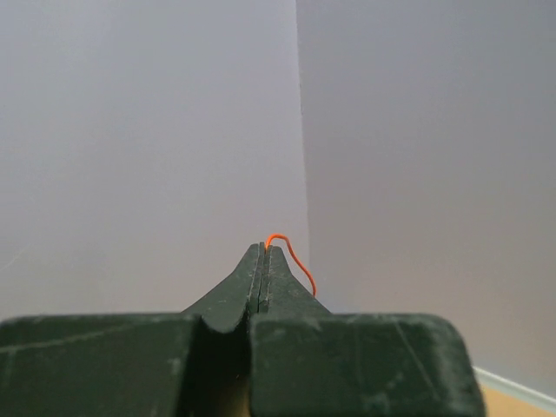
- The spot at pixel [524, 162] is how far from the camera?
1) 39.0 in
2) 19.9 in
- 2
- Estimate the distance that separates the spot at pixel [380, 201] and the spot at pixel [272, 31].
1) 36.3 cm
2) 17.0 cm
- 1
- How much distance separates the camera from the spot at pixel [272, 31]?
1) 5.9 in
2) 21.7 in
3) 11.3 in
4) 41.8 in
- 2
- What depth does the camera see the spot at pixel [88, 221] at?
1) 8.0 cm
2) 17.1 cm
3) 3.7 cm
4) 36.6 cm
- 4
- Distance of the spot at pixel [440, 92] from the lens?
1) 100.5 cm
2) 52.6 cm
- 2
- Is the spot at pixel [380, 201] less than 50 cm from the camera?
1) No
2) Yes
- 1
